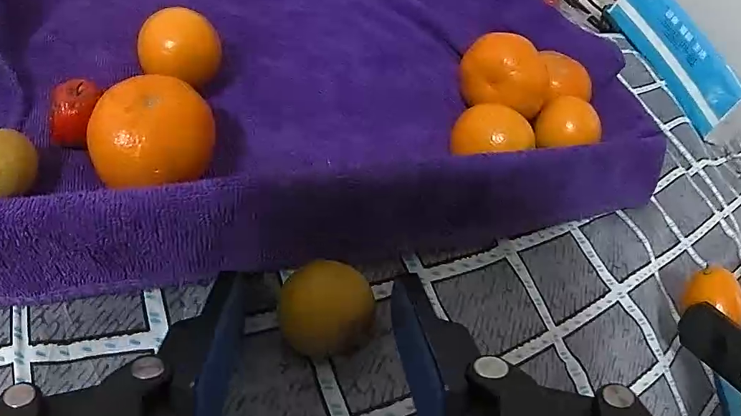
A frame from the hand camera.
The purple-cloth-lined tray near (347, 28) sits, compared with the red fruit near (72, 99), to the right in the photo.
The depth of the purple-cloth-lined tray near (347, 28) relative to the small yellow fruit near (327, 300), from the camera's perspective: farther.
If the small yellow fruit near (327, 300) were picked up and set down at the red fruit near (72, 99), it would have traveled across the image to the left.
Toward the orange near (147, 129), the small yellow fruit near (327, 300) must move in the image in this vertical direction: up.
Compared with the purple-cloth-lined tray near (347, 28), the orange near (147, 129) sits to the left in the photo.
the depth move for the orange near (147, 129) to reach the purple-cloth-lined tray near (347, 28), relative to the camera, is farther
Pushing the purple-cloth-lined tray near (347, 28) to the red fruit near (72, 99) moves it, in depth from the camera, closer
